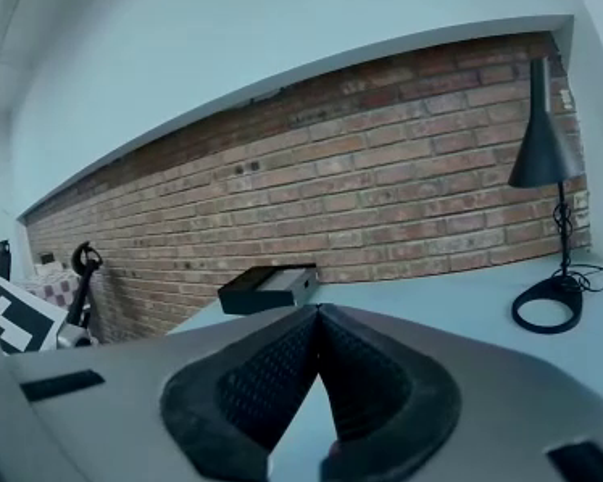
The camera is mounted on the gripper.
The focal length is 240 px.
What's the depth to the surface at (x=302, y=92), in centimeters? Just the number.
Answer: 69.0
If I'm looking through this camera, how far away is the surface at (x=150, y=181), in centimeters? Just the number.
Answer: 106.4
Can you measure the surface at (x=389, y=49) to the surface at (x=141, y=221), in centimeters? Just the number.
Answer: 133.5
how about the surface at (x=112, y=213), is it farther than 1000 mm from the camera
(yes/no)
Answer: Yes
